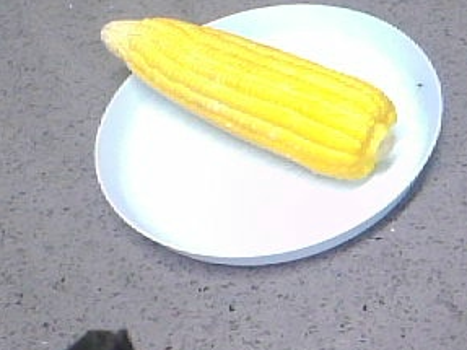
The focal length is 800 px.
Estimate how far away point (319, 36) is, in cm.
46.4
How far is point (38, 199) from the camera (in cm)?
43.0
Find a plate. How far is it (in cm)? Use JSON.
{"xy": [217, 199], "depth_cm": 40.4}
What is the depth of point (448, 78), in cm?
43.9
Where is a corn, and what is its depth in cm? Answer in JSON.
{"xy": [293, 106], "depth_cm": 38.1}
